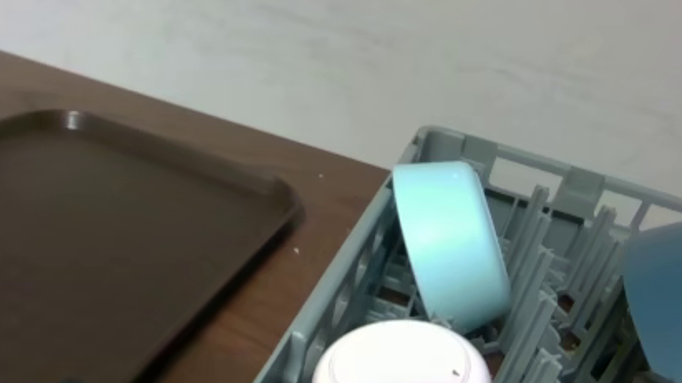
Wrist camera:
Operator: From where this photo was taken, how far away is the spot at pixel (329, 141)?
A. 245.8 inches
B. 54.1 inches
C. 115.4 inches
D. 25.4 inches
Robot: D.
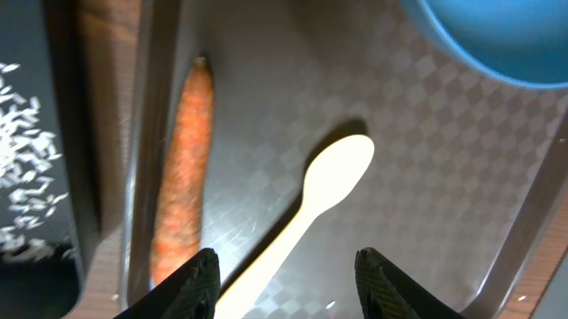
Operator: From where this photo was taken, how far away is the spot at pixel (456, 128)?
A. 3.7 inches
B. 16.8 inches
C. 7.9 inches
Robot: C.
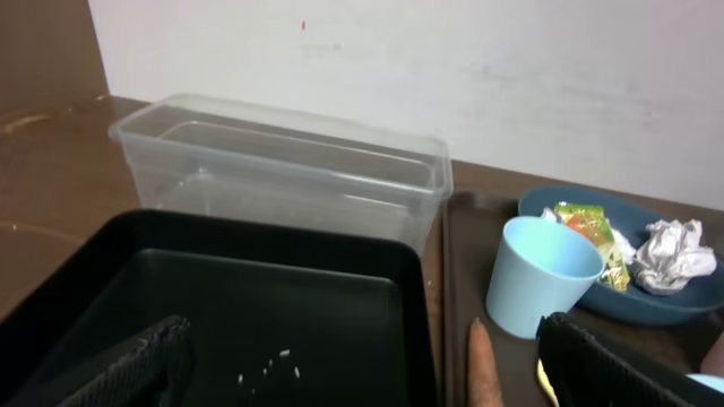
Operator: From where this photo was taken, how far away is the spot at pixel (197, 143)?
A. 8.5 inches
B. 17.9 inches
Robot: B.
